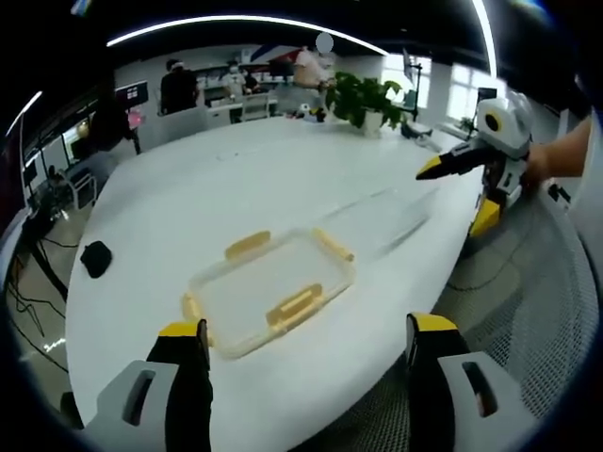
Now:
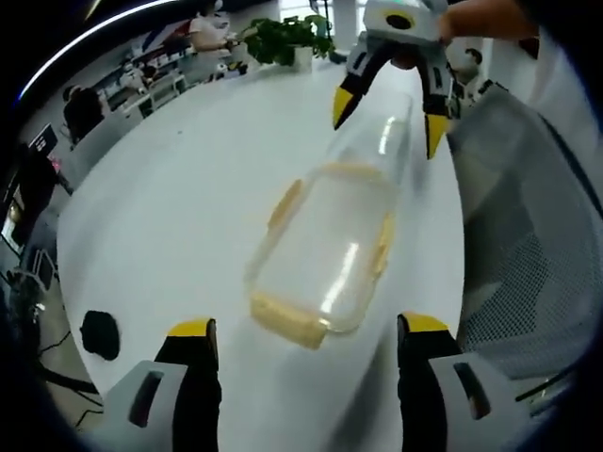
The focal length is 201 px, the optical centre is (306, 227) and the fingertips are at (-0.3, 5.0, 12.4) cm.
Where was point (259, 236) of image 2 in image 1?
[218, 259]
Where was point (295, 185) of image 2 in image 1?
[260, 234]
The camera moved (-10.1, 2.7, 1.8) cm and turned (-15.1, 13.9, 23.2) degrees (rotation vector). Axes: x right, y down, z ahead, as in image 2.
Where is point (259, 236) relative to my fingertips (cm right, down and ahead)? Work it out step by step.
Same point in image 1: (218, 259)
Lens distortion: too large to triangulate
Estimated depth ≈ 20.4 cm
Right of the camera ≈ -4.9 cm
Down from the camera ≈ 1.0 cm
From the fingertips = (right, down, depth) - fingertips = (-4.9, 1.0, 20.4) - (-0.3, 5.0, 12.4) = (-4.6, -4.0, 8.0) cm
Between the fingers? no
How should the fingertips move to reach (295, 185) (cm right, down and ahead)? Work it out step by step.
Same point in image 1: (260, 234)
Lens distortion: small
With the camera's turn undone = (260, 234) rotated by (15.1, -13.9, -23.2) degrees = (201, 210)
Shift in x = 201 - 295 = -94 px
Pixels from centre = 201 - 306 = -105 px
Depth = (focal length × move right - pixels from centre × move ahead) / shift = (201 × (-10.1) - (-105) × 1.8) / (-94) = (-2030.1 - (-189)) / (-94) = -1841.1 / (-94) = 19.6 cm
Right of the camera = (x - centre x) × depth / focal length = (295 - 306) × 19.6 / 201 = -1.1 cm
Down from the camera = (y - centre y) × depth / focal length = (185 - 227) × 19.6 / 201 = -4.1 cm
From the fingertips = (right, down, depth) - fingertips = (-1.1, -4.1, 19.6) - (-0.3, 5.0, 12.4) = (-0.8, -9.1, 7.2) cm
Between the fingers? no
